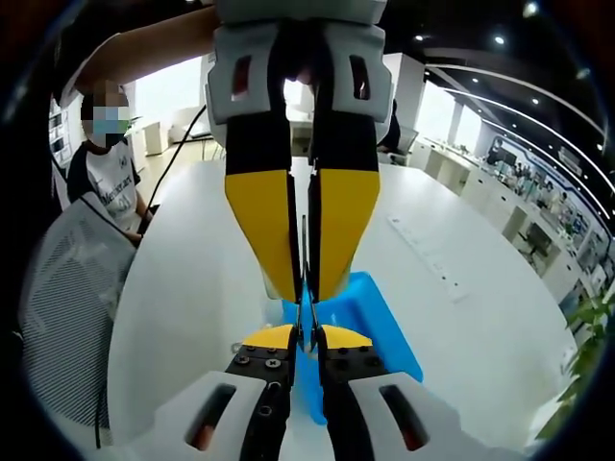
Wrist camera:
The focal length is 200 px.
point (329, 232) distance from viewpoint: 6.7 cm
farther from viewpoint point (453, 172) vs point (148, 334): point (453, 172)
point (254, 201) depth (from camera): 6.2 cm
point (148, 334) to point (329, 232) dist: 28.7 cm
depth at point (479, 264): 39.2 cm
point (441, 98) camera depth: 320.6 cm
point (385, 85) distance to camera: 6.2 cm
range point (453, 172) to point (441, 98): 259.1 cm
